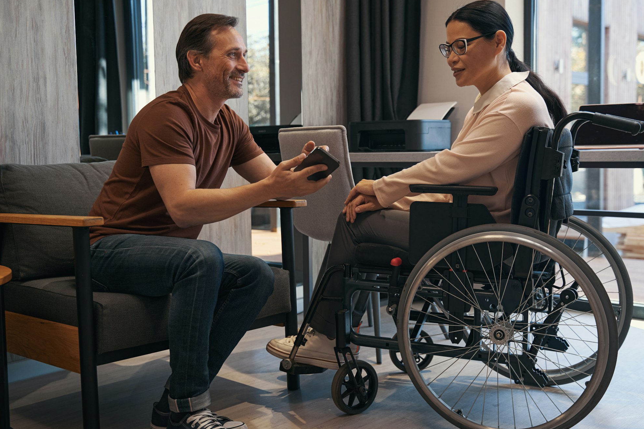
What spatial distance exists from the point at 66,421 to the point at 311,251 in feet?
6.01

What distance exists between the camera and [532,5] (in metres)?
3.41

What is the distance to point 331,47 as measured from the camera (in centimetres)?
356

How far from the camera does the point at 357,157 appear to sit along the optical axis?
118 inches

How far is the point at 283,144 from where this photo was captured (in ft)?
7.99

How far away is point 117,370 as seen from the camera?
2349 millimetres

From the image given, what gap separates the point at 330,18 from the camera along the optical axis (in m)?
3.54

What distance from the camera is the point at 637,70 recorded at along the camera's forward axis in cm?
316

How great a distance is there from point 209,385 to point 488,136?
985mm

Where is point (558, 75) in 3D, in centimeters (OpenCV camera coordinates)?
(132, -77, 343)

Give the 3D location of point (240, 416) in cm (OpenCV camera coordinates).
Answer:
(-25, 62, 189)

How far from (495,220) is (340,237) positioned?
1.49 ft

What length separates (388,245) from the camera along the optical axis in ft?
5.80

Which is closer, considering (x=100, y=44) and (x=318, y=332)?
(x=318, y=332)

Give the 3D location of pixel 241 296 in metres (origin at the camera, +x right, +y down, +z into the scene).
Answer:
(-0.23, 0.23, 1.77)

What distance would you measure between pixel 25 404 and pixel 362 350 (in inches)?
49.9

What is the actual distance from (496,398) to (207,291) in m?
1.04

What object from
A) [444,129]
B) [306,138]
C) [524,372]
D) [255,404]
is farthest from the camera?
[444,129]

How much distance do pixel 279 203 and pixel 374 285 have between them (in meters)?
0.50

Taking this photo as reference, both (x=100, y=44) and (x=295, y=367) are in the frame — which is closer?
(x=295, y=367)

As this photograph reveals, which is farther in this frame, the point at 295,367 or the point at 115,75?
the point at 115,75

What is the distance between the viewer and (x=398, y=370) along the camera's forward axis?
90.5 inches

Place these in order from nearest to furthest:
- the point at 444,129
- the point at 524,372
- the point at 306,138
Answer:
1. the point at 524,372
2. the point at 306,138
3. the point at 444,129
